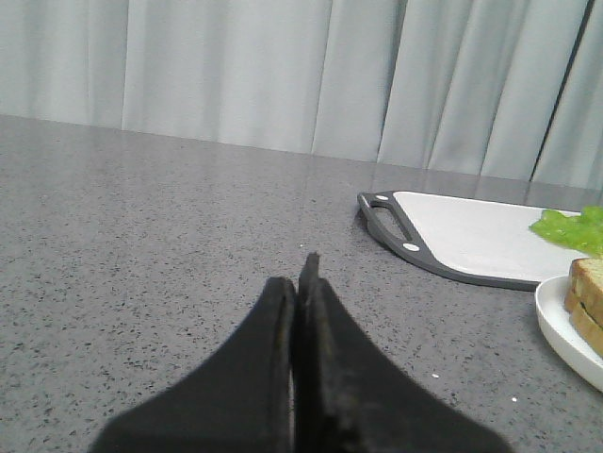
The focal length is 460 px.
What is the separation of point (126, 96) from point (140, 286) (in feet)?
1.684

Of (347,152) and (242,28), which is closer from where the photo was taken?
(242,28)

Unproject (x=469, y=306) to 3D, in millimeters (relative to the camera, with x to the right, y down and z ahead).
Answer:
(129, 77, 358)

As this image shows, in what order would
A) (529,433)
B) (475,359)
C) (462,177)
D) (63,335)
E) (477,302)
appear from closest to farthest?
(529,433) < (63,335) < (475,359) < (477,302) < (462,177)

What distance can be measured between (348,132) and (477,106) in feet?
0.729

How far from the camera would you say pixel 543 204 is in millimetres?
683

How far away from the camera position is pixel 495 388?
0.882 ft

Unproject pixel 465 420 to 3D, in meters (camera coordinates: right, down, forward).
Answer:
(0.022, 0.029, 0.062)

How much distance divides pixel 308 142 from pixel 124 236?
0.445 meters

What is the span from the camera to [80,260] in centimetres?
34.4

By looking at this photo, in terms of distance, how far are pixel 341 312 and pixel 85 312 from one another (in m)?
0.236

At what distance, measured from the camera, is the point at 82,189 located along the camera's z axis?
1.597ft

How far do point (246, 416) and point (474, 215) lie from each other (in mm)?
546

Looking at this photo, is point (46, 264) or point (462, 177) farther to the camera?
point (462, 177)

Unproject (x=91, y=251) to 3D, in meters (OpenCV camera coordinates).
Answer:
(-0.163, 0.035, 0.361)

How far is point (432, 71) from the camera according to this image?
754 mm

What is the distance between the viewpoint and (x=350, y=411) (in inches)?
2.51

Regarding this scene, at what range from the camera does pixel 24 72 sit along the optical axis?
726 mm

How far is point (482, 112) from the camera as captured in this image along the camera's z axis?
791 millimetres

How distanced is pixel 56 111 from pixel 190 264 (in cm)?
53.8

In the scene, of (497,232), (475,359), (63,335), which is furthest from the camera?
(497,232)

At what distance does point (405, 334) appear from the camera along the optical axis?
1.015 feet

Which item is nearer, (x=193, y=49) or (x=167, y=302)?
(x=167, y=302)
